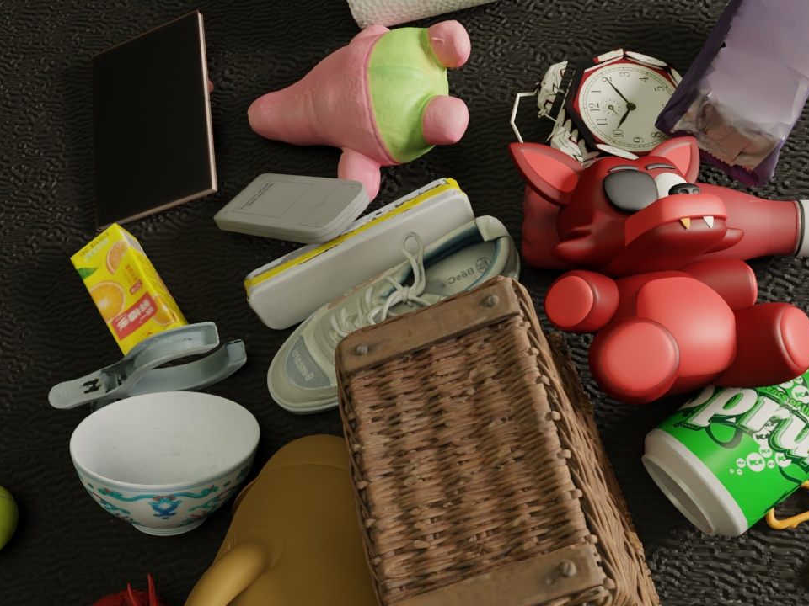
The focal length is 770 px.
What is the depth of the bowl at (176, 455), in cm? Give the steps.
Edges: (70, 442), (259, 442)
True size ~ 15.3 cm
Size in pixels = 259 - 70 = 189 px
Depth = focal length * true size / size in pixels = 770 * 15.3 / 189 = 62.3 cm
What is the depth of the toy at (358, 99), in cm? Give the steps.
Edges: (274, 140), (457, 21)
True size ~ 20.3 cm
Size in pixels = sqrt((457 - 274)**2 + (140 - 21)**2) = 218 px
Depth = focal length * true size / size in pixels = 770 * 20.3 / 218 = 71.7 cm
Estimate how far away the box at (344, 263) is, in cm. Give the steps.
Edges: (249, 307), (468, 197)
True size ~ 21.3 cm
Size in pixels = sqrt((468 - 249)**2 + (307 - 197)**2) = 245 px
Depth = focal length * true size / size in pixels = 770 * 21.3 / 245 = 66.9 cm
